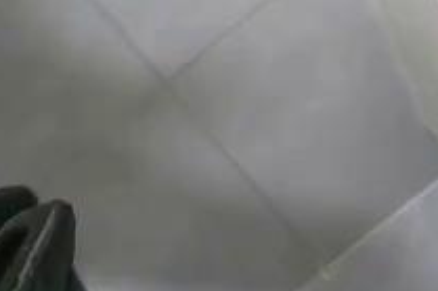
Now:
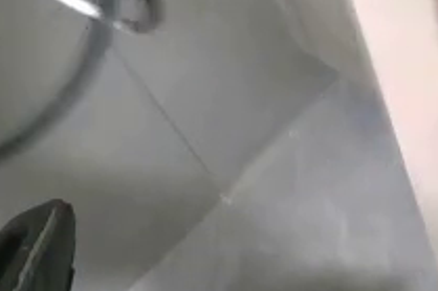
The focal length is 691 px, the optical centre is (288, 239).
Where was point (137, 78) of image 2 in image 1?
[300, 107]
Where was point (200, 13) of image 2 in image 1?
[379, 43]
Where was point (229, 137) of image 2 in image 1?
[391, 173]
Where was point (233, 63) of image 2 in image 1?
[408, 98]
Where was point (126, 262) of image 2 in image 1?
[263, 290]
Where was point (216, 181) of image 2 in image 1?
[371, 216]
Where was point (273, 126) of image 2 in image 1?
out of view
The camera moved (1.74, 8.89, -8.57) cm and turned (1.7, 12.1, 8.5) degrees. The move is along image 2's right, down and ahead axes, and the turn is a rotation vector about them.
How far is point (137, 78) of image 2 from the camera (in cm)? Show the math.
Same point in image 1: (300, 107)
Lens distortion: small
Without the rotation = (300, 107) rotated by (-1.7, -12.1, -8.5) degrees = (135, 136)
Disparity in y = 136 − 78 = 58 px
Pixels from centre = 136 − 239 = -103 px
Depth = (focal length × move down − pixels from centre × move ahead) / disparity = (691 × 8.89 − (-103) × (-8.57)) / 58 = (6142.99 − 882.71) / 58 = 5260.28 / 58 = 90.7 cm
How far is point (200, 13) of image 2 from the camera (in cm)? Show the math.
Same point in image 1: (379, 43)
Lens distortion: small
Without the rotation = (379, 43) rotated by (-1.7, -12.1, -8.5) degrees = (205, 65)
Disparity in y = 65 − 13 = 52 px
Pixels from centre = 65 − 239 = -174 px
Depth = (focal length × move down − pixels from centre × move ahead) / disparity = (691 × 8.89 − (-174) × (-8.57)) / 52 = (6142.99 − 1491.18) / 52 = 4651.81 / 52 = 89.5 cm
